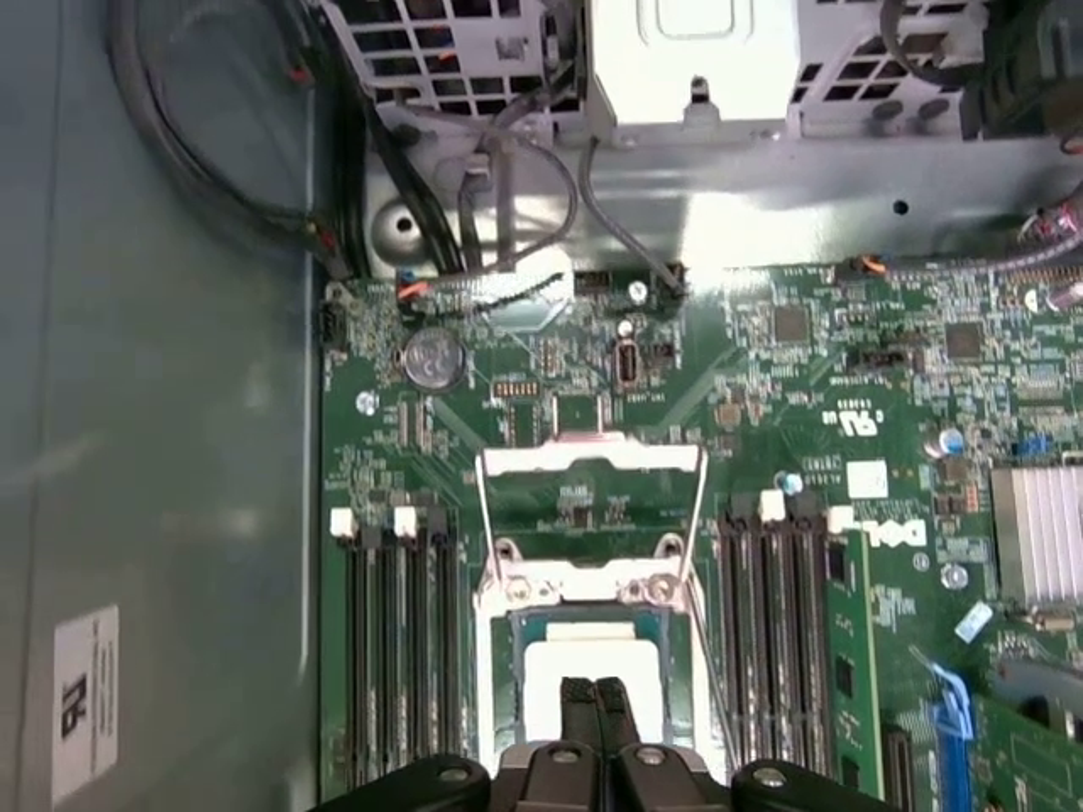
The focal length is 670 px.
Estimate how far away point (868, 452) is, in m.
0.224
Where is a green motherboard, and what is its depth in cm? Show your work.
Position in the image: (848, 410)
Edges: (322, 538), (997, 538)
Size in the image = 997 - 322 = 675 px
True size: about 22.6 cm
Depth = focal length * true size / size in the image = 670 * 22.6 / 675 = 22.4 cm
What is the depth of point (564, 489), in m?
0.227
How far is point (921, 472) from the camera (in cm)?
22.3
